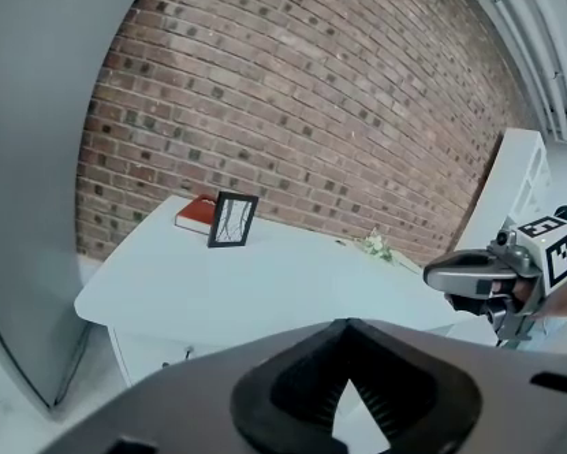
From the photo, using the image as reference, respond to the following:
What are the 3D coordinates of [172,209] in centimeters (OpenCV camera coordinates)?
(-37.0, -5.2, 68.6)

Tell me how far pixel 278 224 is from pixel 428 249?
1.081 metres

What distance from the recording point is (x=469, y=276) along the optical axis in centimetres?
16.1

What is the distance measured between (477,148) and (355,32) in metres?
1.127

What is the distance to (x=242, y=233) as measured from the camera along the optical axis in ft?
2.007

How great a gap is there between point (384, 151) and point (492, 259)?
0.836 metres

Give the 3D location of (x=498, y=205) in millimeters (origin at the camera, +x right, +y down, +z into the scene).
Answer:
(1405, -123, 895)

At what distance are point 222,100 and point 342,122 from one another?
0.484 meters

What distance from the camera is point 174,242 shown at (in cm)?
52.9

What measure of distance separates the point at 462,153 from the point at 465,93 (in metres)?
0.391

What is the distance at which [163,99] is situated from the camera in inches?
25.84

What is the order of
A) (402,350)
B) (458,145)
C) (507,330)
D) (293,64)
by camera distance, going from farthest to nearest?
(458,145)
(293,64)
(507,330)
(402,350)

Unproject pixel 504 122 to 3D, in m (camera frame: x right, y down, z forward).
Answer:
(1.655, -0.821, 0.880)

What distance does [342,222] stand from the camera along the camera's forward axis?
0.981m

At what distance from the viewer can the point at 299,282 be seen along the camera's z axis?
558 millimetres

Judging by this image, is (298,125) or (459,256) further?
(298,125)

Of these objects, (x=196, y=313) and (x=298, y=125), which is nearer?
(x=196, y=313)

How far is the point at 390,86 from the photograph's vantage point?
0.734m

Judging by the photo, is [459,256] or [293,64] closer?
[459,256]

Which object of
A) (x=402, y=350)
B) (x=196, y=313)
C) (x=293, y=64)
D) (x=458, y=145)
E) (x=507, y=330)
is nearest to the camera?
(x=402, y=350)

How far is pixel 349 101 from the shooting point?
75.0 cm

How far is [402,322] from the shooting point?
1.630ft

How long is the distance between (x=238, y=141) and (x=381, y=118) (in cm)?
63.8
